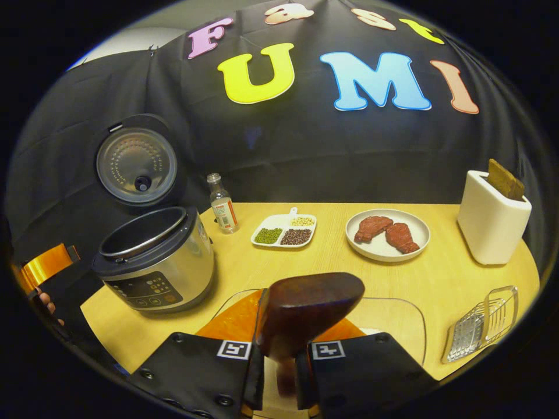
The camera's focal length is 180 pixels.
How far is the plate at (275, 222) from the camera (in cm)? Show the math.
Actual span ≈ 16.8 cm
Edges: (257, 227), (315, 227)
Apparent span = 315 - 257 = 58 px
Distance from the camera = focal length × actual span / apparent span = 180 × 16.8 / 58 = 52.1 cm
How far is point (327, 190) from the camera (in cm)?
65.5
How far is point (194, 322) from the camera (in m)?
0.254
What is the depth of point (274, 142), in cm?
62.0
